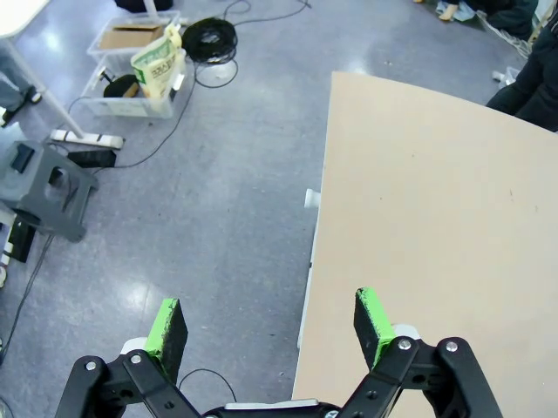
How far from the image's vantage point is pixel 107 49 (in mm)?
1554

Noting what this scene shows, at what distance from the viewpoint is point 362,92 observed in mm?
474

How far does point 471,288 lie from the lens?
1.229ft

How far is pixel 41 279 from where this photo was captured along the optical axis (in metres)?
1.293

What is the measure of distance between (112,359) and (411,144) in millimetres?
1420

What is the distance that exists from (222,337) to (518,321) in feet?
3.569

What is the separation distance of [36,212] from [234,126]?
1.028 metres

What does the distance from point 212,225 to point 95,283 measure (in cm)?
63.5

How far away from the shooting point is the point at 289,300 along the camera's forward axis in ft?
4.100

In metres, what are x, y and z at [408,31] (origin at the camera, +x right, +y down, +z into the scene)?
(0.881, -1.233, 1.773)

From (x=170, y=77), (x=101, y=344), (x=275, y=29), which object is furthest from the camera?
(x=275, y=29)

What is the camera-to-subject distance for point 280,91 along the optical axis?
1589mm

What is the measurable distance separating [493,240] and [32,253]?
1910mm

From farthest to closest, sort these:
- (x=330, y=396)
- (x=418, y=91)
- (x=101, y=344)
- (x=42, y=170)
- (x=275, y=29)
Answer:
(x=275, y=29)
(x=101, y=344)
(x=42, y=170)
(x=418, y=91)
(x=330, y=396)

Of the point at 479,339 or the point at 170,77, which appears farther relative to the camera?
the point at 170,77

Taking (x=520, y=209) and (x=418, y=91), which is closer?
(x=520, y=209)

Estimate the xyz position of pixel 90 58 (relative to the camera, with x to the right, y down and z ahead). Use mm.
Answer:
(-1324, -1088, 1757)

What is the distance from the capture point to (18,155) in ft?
3.368

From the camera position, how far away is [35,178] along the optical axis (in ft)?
3.338

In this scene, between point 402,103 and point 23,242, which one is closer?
point 402,103

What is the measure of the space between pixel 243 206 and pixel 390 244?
103.4 cm

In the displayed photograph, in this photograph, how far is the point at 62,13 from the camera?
200.9 cm

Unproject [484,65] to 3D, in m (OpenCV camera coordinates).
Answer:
(1.436, -1.031, 1.704)
